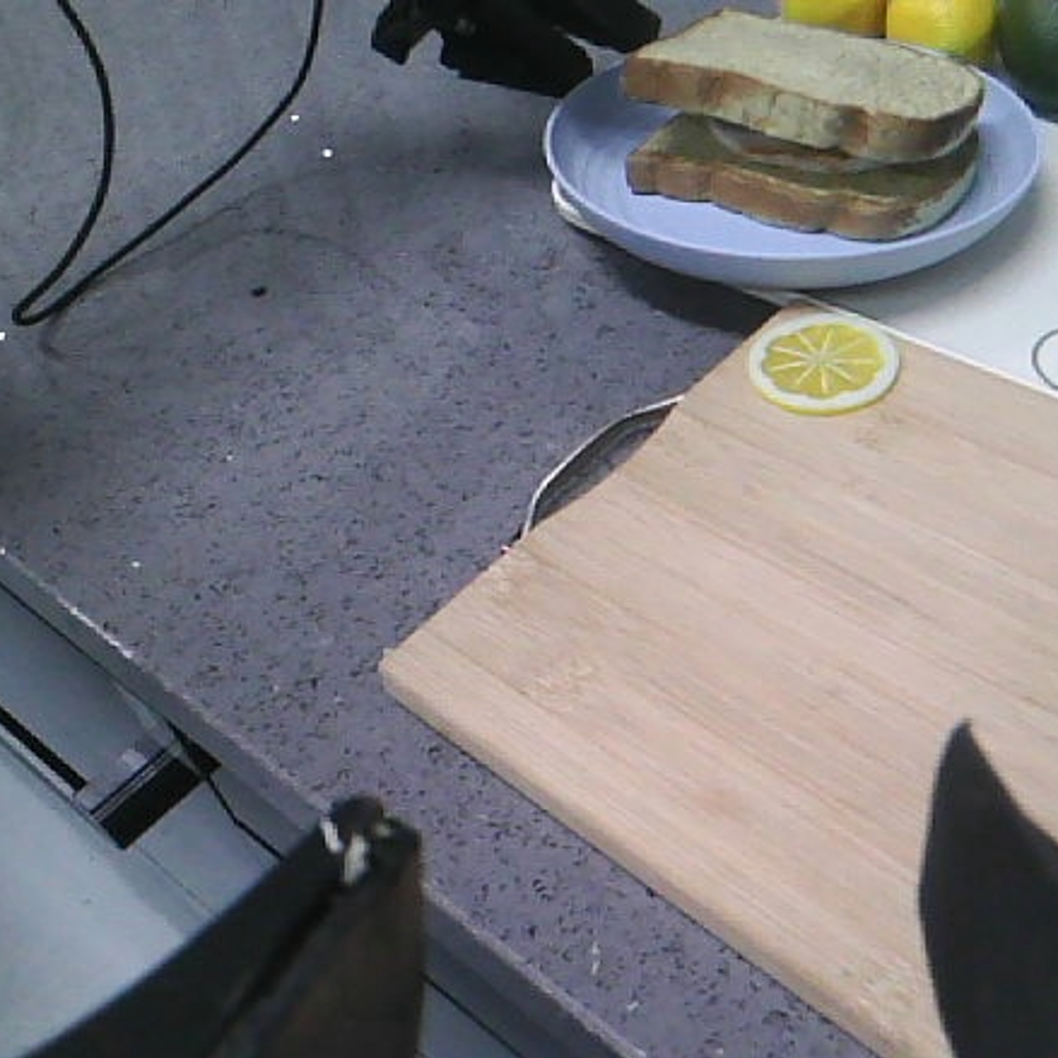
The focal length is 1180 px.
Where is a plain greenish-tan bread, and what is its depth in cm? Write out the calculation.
Pixel: (815, 85)
Edge pixels: (636, 51), (974, 119)
Span in the image = sqrt((974 - 636)**2 + (119 - 51)**2) = 345 px
True span ~ 14.7 cm
Depth = focal length * true span / span in the image = 1180 * 14.7 / 345 = 50.3 cm
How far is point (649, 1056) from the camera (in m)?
0.306
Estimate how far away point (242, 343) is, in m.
0.527
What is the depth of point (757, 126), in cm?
50.2
